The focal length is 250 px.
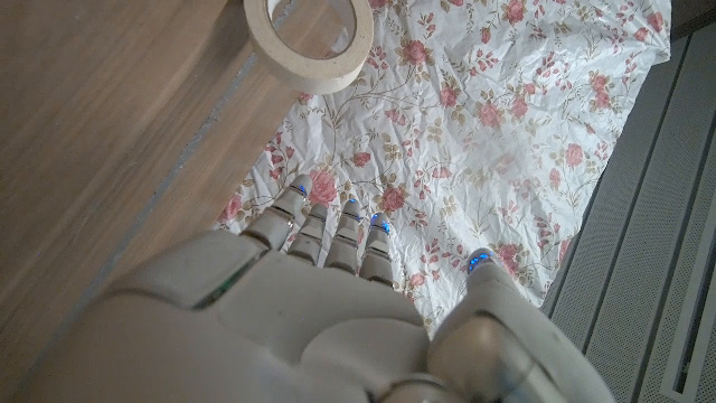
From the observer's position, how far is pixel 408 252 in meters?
0.61

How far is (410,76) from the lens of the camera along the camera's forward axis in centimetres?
59.6

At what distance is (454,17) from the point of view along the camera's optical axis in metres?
0.62

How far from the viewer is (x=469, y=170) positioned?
0.64 m

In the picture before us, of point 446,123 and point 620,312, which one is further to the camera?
point 620,312

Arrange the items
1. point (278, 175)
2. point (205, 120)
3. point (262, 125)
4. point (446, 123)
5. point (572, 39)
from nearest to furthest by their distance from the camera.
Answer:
point (205, 120), point (262, 125), point (278, 175), point (446, 123), point (572, 39)

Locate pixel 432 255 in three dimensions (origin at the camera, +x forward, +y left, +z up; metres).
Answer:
(0.624, -0.175, -0.105)

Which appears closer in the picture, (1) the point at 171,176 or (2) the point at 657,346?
(1) the point at 171,176

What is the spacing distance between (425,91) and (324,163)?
295 mm

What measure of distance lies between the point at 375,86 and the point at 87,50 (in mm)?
519

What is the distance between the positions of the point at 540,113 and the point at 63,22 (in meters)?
0.86

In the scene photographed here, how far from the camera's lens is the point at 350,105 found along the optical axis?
574 mm

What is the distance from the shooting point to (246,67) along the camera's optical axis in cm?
28.2

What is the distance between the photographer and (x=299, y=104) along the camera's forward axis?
0.55 meters

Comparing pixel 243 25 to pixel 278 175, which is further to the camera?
pixel 278 175

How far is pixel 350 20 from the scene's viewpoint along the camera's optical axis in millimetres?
235

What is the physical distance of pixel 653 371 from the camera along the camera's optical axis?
1094 millimetres

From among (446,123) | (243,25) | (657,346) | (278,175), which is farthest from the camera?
(657,346)

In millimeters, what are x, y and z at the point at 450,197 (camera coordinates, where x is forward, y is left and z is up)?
(630, -222, 30)

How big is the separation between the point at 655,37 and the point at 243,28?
1.20 meters

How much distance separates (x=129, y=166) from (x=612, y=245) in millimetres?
1750

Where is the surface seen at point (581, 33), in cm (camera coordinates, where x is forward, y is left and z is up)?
(70.1, -61.3, 45.8)

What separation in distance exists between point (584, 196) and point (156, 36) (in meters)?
0.97
